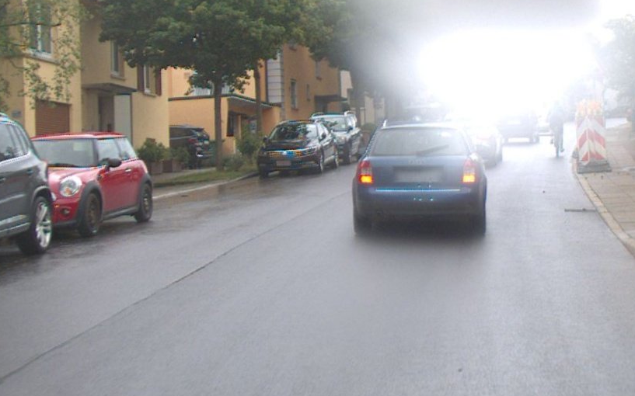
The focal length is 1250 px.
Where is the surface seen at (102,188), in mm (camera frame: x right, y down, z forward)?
(-3023, -136, 17890)

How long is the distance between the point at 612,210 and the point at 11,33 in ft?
61.0

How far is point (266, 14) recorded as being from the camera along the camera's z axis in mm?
36842

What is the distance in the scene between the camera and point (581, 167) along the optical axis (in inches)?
1189

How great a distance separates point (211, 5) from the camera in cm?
3965

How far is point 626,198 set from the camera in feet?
66.0

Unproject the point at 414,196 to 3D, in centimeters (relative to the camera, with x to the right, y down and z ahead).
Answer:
(117, -2, 1506)

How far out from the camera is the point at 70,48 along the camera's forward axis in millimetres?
34430

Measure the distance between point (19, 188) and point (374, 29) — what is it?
1626 inches

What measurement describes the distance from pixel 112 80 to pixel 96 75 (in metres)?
1.37

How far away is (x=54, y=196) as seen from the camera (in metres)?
15.9

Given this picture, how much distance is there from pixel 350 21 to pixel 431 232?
40.6 m

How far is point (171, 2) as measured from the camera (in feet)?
118

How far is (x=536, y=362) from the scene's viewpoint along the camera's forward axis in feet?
25.3

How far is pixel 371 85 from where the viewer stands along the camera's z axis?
7149cm

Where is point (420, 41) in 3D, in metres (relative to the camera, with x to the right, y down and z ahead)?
(5.23, -7.53, 62.94)

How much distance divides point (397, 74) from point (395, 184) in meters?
53.6
